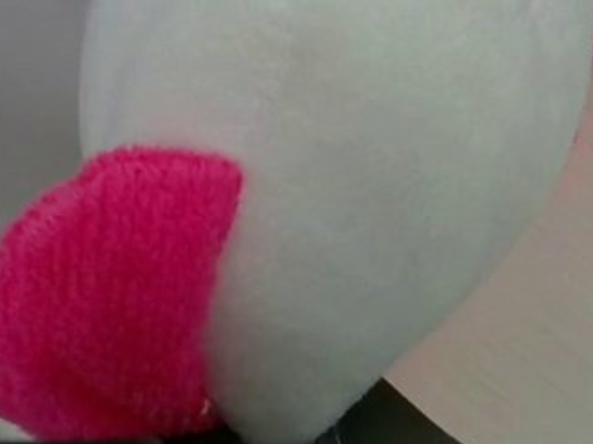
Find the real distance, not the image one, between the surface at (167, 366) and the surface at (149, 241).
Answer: It's about 1.5 centimetres.
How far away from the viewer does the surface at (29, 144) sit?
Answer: The surface at (29, 144) sits about 53.3 centimetres away.
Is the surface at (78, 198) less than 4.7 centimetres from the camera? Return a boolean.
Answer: false
